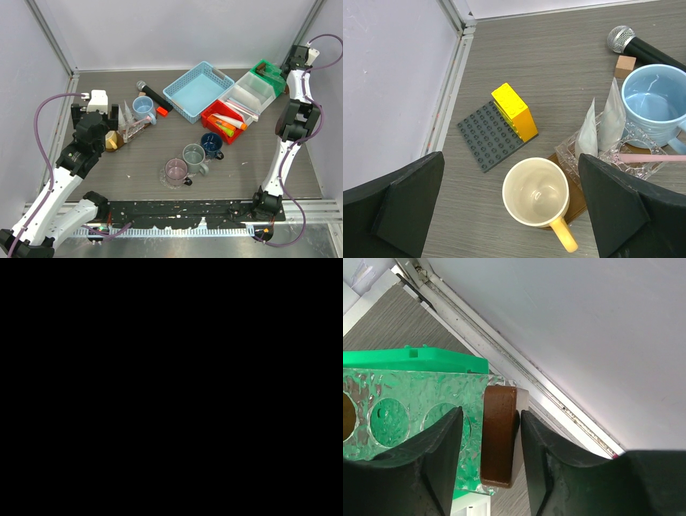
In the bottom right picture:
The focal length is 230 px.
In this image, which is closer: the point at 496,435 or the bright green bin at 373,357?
the point at 496,435
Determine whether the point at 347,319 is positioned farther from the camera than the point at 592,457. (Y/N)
Y.
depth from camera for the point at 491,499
It's roughly 25.2 centimetres from the lens.
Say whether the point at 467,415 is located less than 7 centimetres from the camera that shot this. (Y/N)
N.
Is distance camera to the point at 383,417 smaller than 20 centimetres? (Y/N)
Y.
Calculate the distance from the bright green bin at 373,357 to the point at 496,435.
They're about 11.8 centimetres apart.
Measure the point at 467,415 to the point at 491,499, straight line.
I'd say 14.8 centimetres.
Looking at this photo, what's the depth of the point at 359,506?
Its depth is about 4.2 centimetres.
